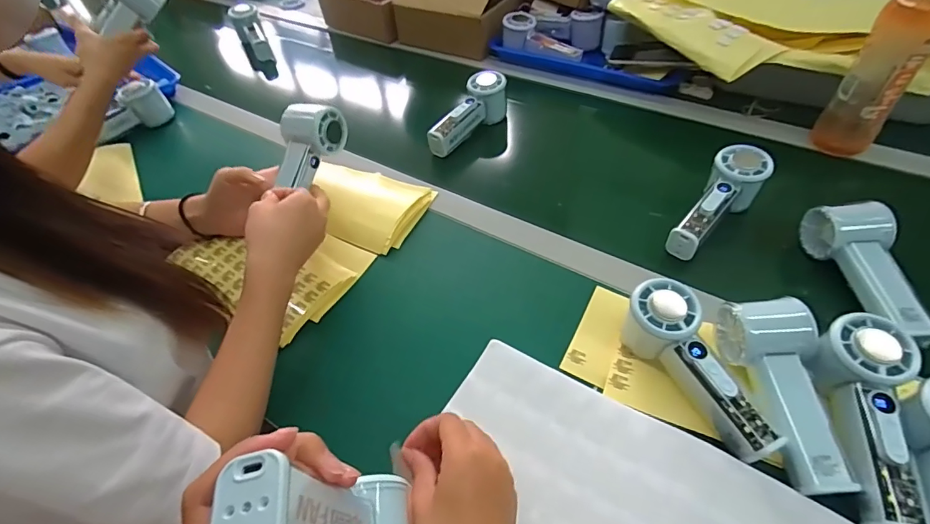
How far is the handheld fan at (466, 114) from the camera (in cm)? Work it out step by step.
Endpoints: (503, 73), (438, 157)
Physical size ≈ 15.7 cm
Size in pixels = √((503 − 438)² + (157 − 73)²) = 106 px
Focal length ≈ 450 px
Depth = focal length × physical size / size in pixels = 450 × 15.7 / 106 = 66.7 cm
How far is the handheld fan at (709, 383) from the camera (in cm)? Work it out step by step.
Endpoints: (632, 291), (785, 443)
Physical size ≈ 18.4 cm
Size in pixels = √((785 − 632)² + (443 − 291)²) = 216 px
Depth = focal length × physical size / size in pixels = 450 × 18.4 / 216 = 38.3 cm
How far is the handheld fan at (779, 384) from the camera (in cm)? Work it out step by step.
Endpoints: (758, 301), (809, 495)
Physical size ≈ 16.3 cm
Size in pixels = √((809 − 758)² + (495 − 301)²) = 201 px
Depth = focal length × physical size / size in pixels = 450 × 16.3 / 201 = 36.5 cm
